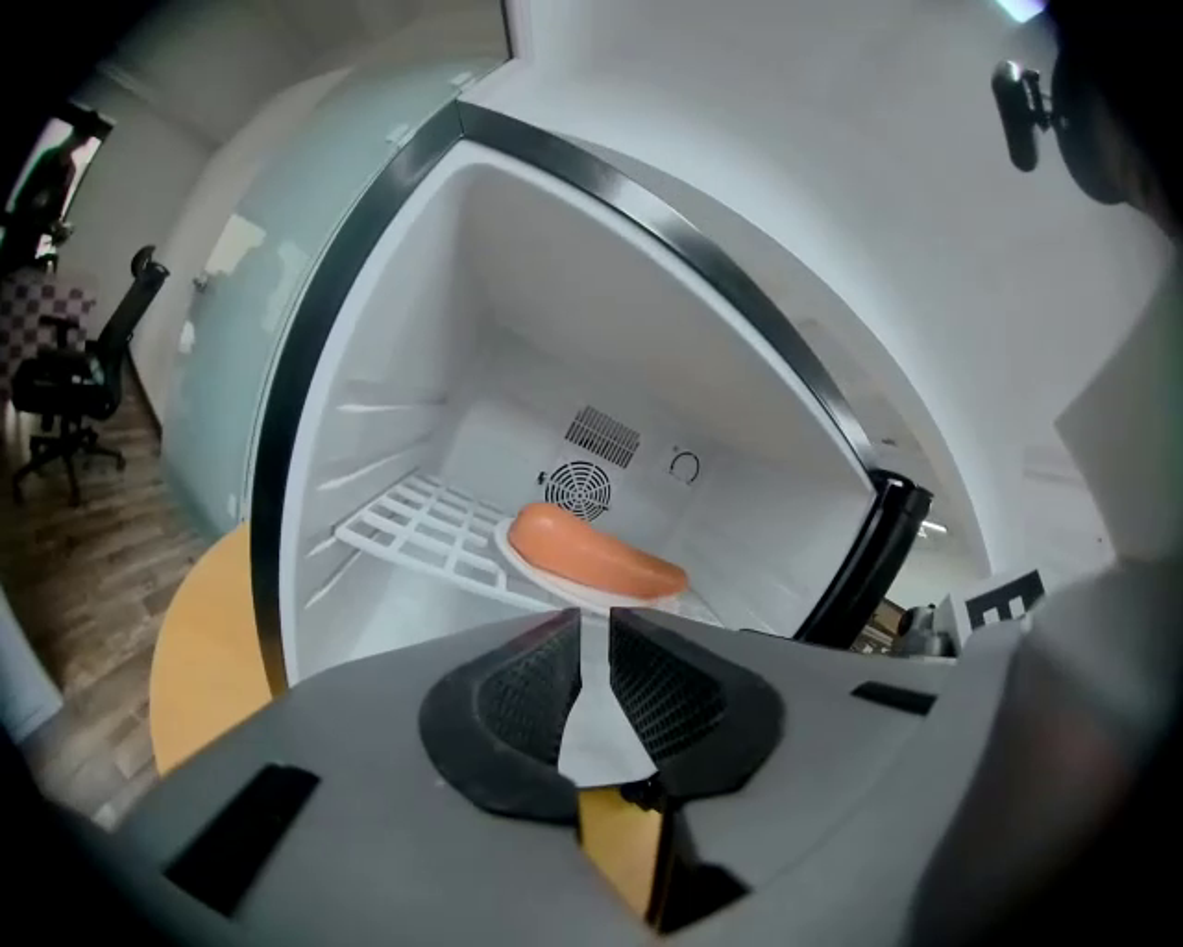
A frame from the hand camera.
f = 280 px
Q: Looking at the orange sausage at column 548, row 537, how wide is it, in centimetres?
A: 4.1
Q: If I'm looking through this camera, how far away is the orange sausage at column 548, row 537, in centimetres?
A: 19.1
